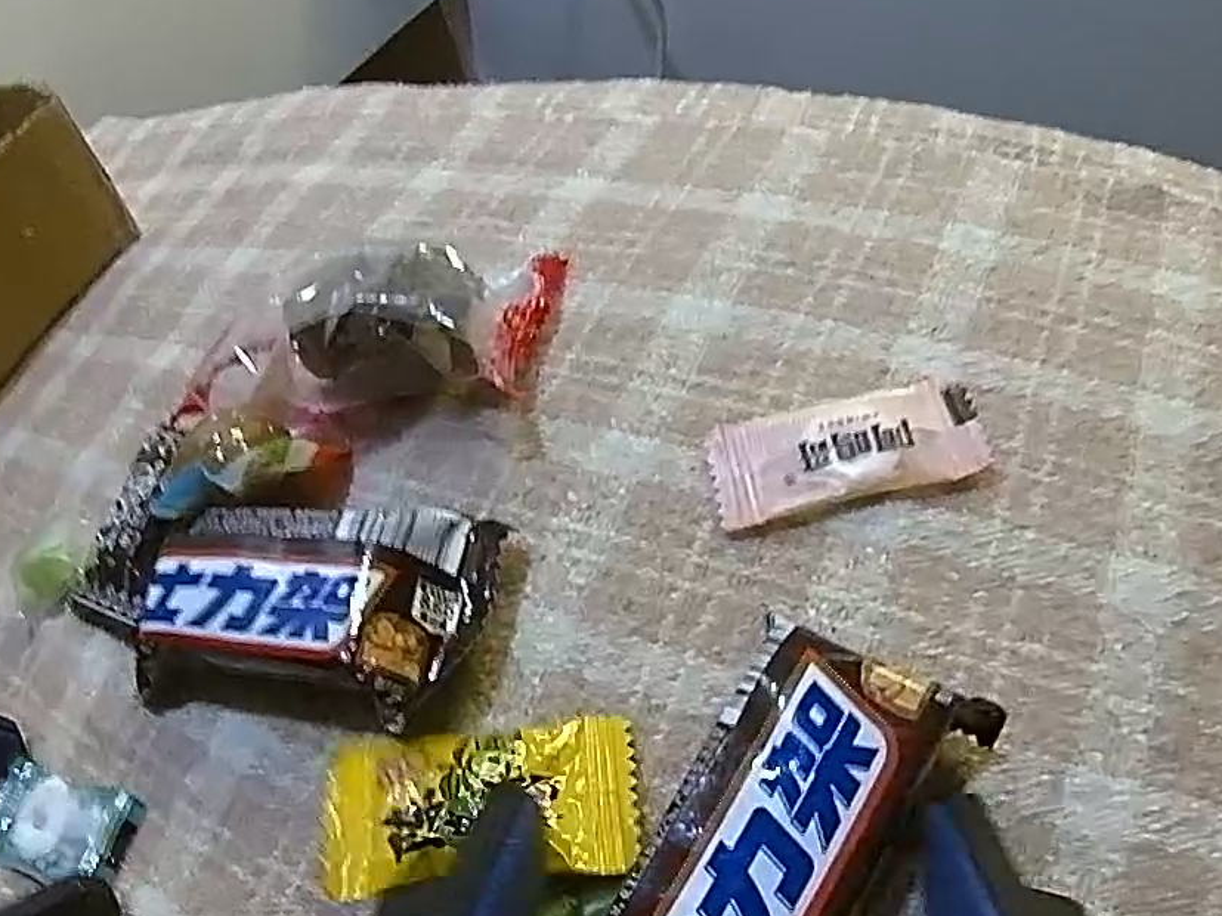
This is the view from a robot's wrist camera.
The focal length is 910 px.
Query: If the screen darkens row by row starting at the top, which of the pink sachet @ x=848, y=452 or the brown chocolate bar @ x=760, y=904 goes dark first? Format: JSON
Result: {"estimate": "the pink sachet"}
Query: Once the picture is rotated 180 degrees, which would have the larger top-origin y pixel value, the brown chocolate bar @ x=760, y=904 or the pink sachet @ x=848, y=452? Format: JSON
Result: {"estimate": "the pink sachet"}
